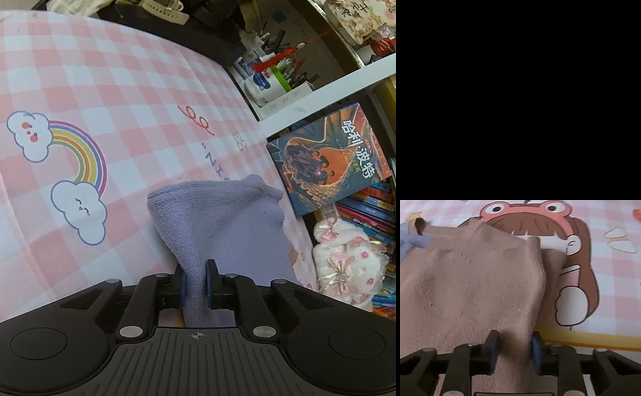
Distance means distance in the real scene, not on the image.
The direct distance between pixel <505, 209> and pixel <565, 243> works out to 119 mm.
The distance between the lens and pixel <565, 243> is 243 mm.
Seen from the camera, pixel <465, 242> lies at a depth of 238 mm.
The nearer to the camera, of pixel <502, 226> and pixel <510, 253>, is pixel <510, 253>.
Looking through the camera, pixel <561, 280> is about 214 mm away.
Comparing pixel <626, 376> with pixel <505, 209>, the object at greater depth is pixel <505, 209>.
